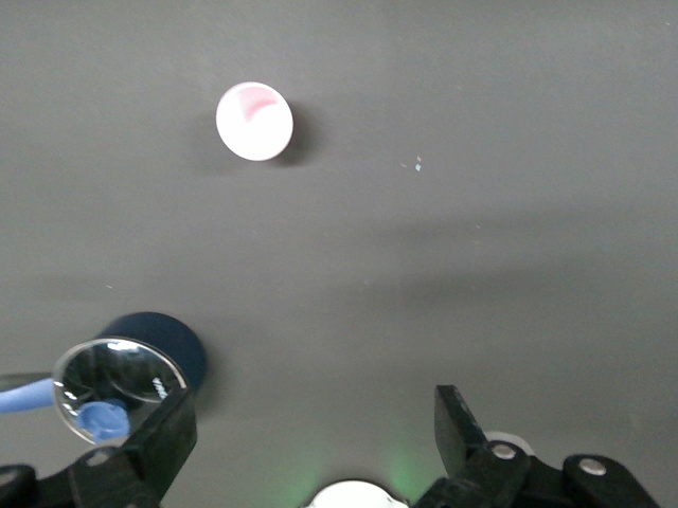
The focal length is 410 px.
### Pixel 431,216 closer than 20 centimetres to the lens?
No.

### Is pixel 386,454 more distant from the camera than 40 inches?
No.

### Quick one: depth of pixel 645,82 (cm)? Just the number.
48.4

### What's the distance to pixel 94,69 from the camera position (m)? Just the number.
0.481

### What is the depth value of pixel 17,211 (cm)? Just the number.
53.5

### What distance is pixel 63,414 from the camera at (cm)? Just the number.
52.2

